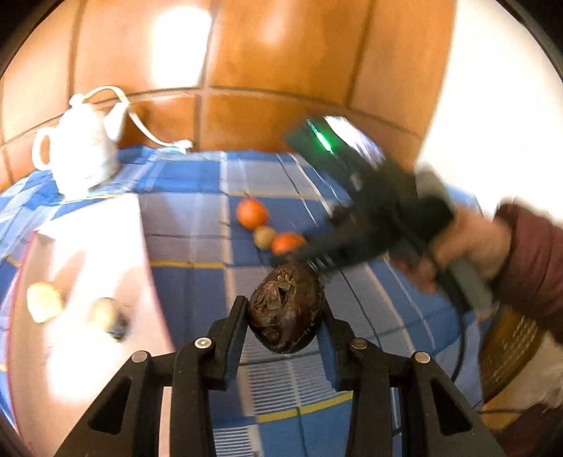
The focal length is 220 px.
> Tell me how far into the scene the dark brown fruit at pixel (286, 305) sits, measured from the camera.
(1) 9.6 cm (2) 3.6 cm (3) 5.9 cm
(1) 9.6 cm
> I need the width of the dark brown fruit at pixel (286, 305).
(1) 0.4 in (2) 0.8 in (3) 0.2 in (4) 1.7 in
(4) 1.7 in
